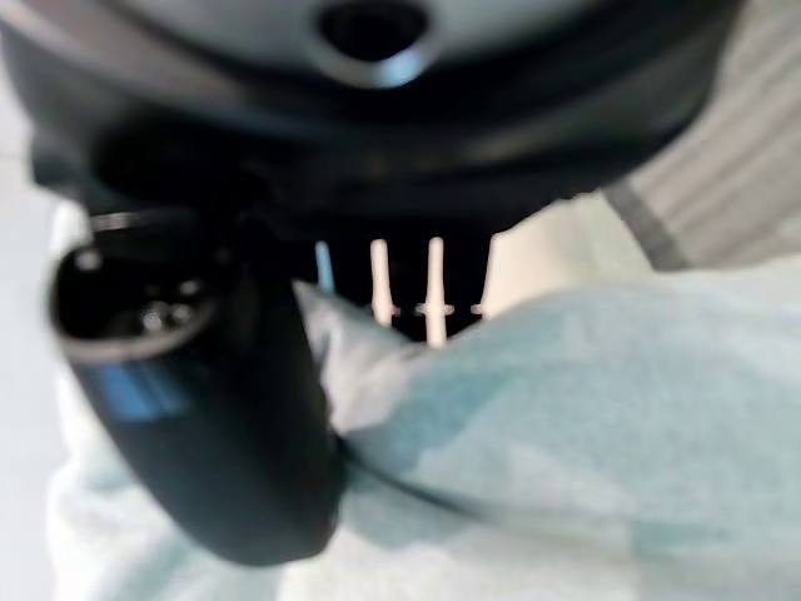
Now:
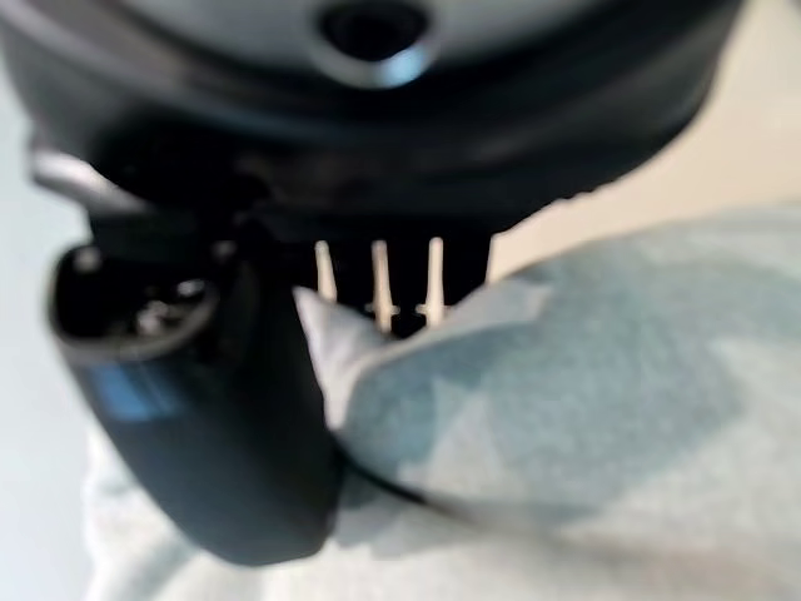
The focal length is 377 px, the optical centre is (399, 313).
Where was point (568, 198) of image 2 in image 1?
on the gripper
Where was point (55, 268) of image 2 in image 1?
on the gripper
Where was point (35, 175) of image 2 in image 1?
on the gripper
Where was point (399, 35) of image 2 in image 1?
on the gripper
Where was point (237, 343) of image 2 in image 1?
on the gripper
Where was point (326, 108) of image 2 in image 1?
on the gripper
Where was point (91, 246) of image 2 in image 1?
on the gripper
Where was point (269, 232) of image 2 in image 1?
on the gripper
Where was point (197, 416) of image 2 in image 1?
on the gripper
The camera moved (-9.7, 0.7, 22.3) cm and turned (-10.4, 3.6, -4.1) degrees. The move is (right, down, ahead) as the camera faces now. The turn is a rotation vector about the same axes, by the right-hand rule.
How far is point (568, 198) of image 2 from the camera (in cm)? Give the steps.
Match in image 1: it moves with the camera, so can't triangulate
Estimated depth ≈ 6.7 cm
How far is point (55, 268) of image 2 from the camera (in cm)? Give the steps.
Match in image 1: it moves with the camera, so can't triangulate
Estimated depth ≈ 6.1 cm
